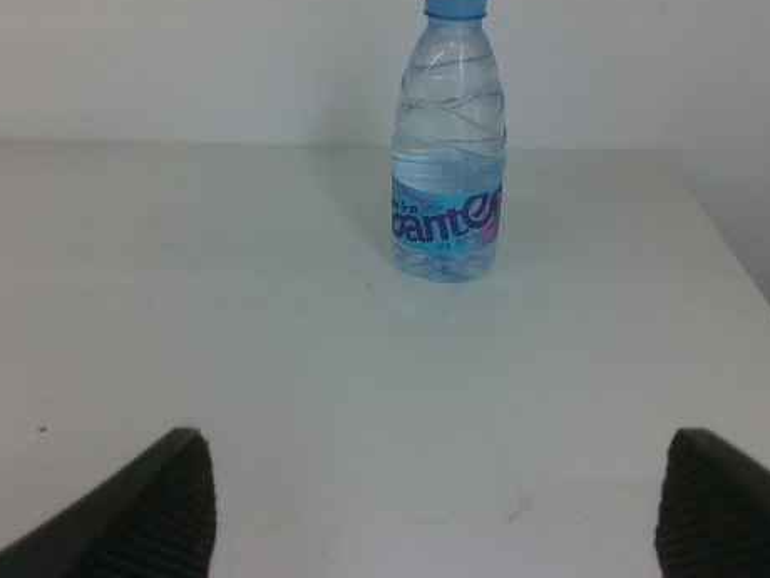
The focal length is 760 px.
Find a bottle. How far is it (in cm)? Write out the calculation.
Pixel: (447, 144)
Endpoints: (395, 130), (504, 130)
Span in the image = 504 - 395 = 109 px
Physical span ≈ 6.1 cm
Distance = focal length × physical span / span in the image = 760 × 6.1 / 109 = 42.5 cm
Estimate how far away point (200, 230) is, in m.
0.517
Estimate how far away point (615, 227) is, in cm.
52.7
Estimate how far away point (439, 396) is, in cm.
36.9
